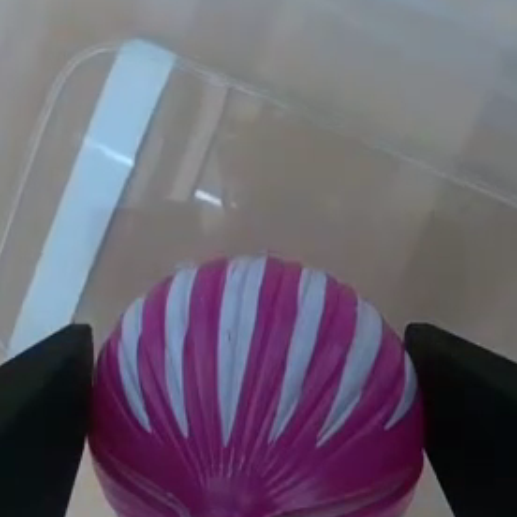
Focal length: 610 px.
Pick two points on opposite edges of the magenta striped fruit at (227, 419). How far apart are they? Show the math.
Actual size ≈ 4.8 cm
Opposite edges: (94, 419), (422, 419)
Apparent size = 422 - 94 = 328 px
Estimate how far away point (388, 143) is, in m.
0.13
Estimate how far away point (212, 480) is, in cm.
7.8
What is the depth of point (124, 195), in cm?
13.6
